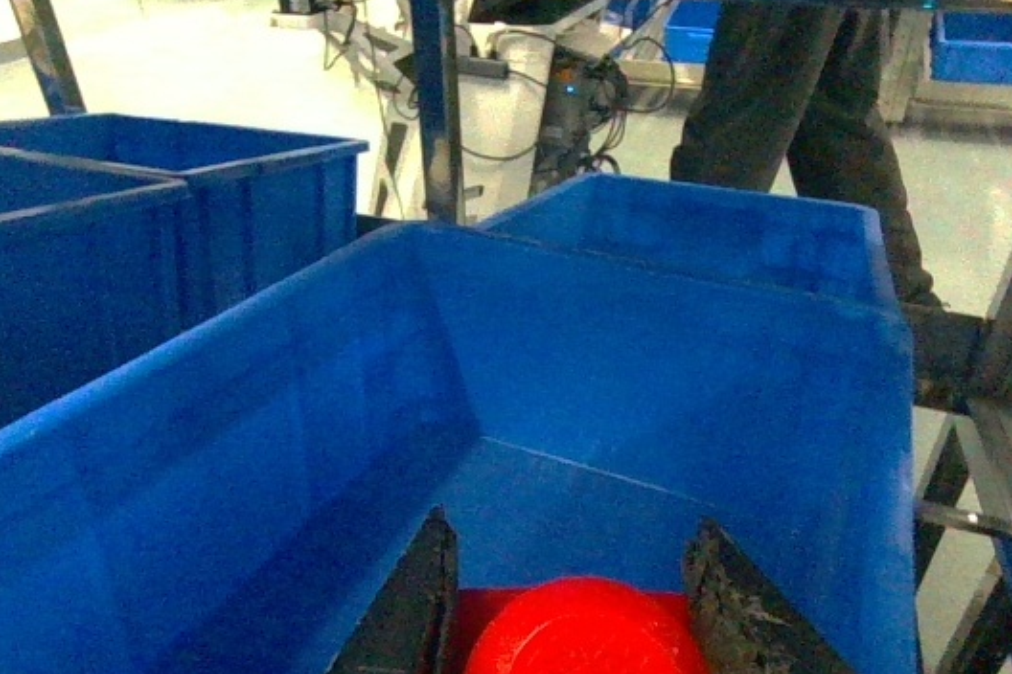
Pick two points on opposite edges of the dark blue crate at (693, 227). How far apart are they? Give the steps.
Physical span ≈ 33.5 cm
Edge pixels: (529, 201), (884, 259)
Apparent span = √((884 − 529)² + (259 − 201)²) = 360 px
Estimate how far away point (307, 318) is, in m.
0.445
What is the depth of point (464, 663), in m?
0.081
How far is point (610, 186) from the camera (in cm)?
90.6
